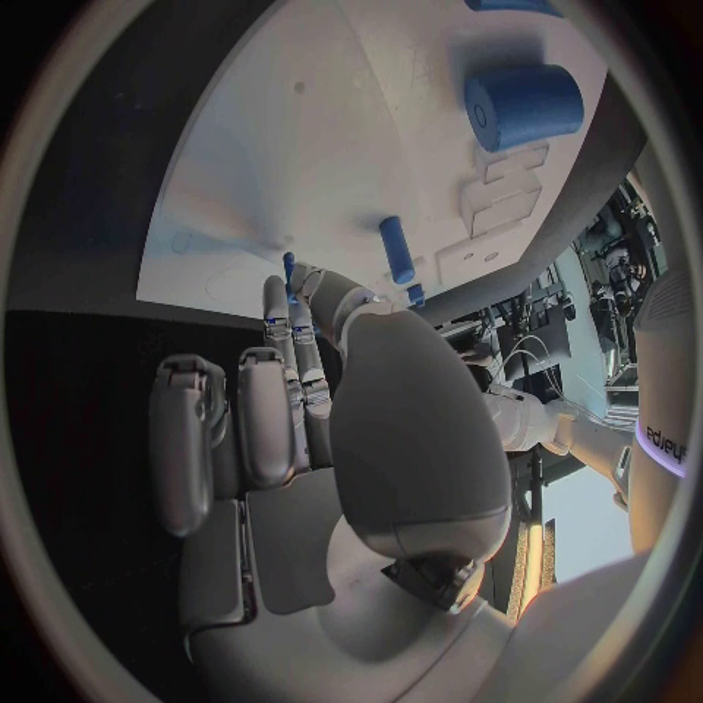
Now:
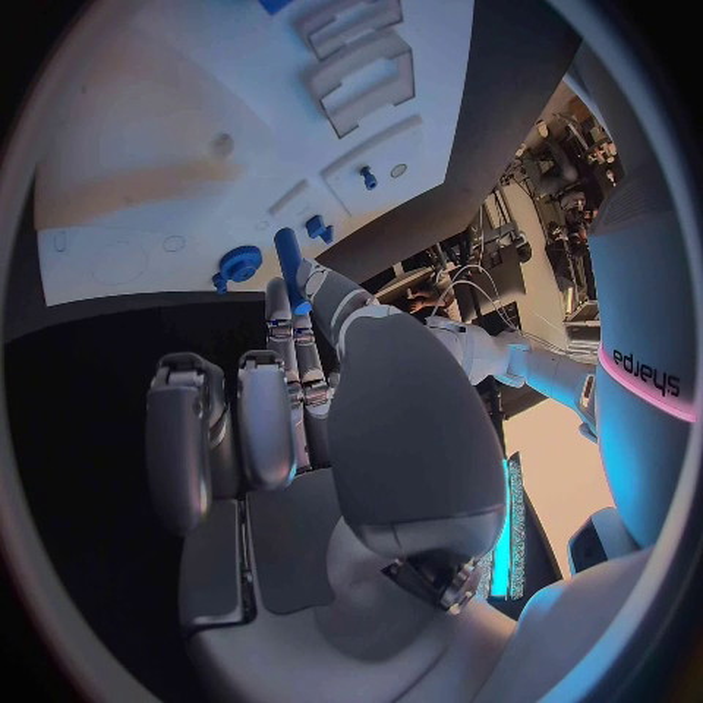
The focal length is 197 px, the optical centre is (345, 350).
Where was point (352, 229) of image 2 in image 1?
[435, 293]
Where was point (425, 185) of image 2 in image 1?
[504, 264]
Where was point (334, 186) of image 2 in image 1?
[442, 265]
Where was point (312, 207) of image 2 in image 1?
[418, 277]
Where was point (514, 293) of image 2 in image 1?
[560, 355]
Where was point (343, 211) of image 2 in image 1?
[437, 282]
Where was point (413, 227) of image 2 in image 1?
[481, 293]
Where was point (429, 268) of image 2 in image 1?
[476, 322]
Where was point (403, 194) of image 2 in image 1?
[485, 271]
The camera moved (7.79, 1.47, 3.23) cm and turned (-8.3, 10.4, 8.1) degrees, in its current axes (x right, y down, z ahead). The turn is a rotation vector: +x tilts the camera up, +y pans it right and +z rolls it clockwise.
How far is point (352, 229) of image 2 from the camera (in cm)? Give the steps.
Same point in image 1: (435, 293)
Lens distortion: too large to triangulate
Estimated depth ≈ 31.5 cm
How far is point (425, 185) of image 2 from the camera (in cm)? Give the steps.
Same point in image 1: (504, 264)
Lens distortion: too large to triangulate
Estimated depth ≈ 25.9 cm
